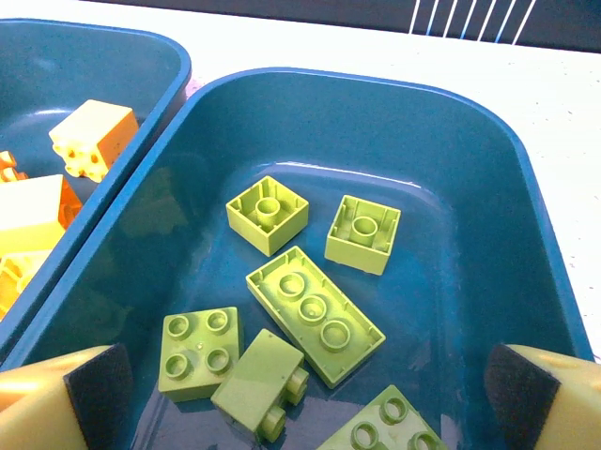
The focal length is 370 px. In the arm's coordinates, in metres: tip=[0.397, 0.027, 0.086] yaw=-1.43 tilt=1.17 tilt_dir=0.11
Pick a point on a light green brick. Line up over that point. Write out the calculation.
Light green brick: pixel (268, 215)
Going straight down, the gripper lands at: (297, 430)
Error right in the picture ~ -0.016 m
Error up in the picture ~ 0.094 m
Picture right, in the arm's axes = (cos(yaw), sin(yaw)) = (cos(-1.43), sin(-1.43)) = (0.140, -0.990)
Picture up, in the arm's axes = (-sin(yaw), cos(yaw)) = (0.990, 0.140)
Move = error right * picture right + error up * picture up = -0.016 * (0.140, -0.990) + 0.094 * (0.990, 0.140) = (0.091, 0.029) m
New position = tip + move = (0.397, 0.027) + (0.091, 0.029) = (0.488, 0.056) m
Distance to move = sqrt(0.091**2 + 0.029**2) = 0.096 m
Lined up to begin with (within 0.02 m)? 0.096 >= 0.02, so no
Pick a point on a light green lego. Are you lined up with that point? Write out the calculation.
Light green lego: pixel (324, 323)
Going straight down, the gripper lands at: (297, 430)
Error right in the picture ~ 0.012 m
Error up in the picture ~ 0.042 m
Picture right, in the arm's axes = (cos(yaw), sin(yaw)) = (cos(-1.43), sin(-1.43)) = (0.140, -0.990)
Picture up, in the arm's axes = (-sin(yaw), cos(yaw)) = (0.990, 0.140)
Move = error right * picture right + error up * picture up = 0.012 * (0.140, -0.990) + 0.042 * (0.990, 0.140) = (0.043, -0.006) m
New position = tip + move = (0.397, 0.027) + (0.043, -0.006) = (0.440, 0.021) m
Distance to move = sqrt(0.043**2 + (-0.006)**2) = 0.043 m
Lined up (within 0.02 m)? 0.043 >= 0.02, so no
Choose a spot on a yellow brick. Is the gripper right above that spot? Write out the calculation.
Yellow brick: pixel (92, 136)
Going straight down, the gripper lands at: (297, 430)
Error right in the picture ~ -0.121 m
Error up in the picture ~ 0.144 m
Picture right, in the arm's axes = (cos(yaw), sin(yaw)) = (cos(-1.43), sin(-1.43)) = (0.140, -0.990)
Picture up, in the arm's axes = (-sin(yaw), cos(yaw)) = (0.990, 0.140)
Move = error right * picture right + error up * picture up = -0.121 * (0.140, -0.990) + 0.144 * (0.990, 0.140) = (0.126, 0.140) m
New position = tip + move = (0.397, 0.027) + (0.126, 0.140) = (0.523, 0.167) m
Distance to move = sqrt(0.126**2 + 0.140**2) = 0.188 m
Lined up (within 0.02 m)? 0.188 >= 0.02, so no
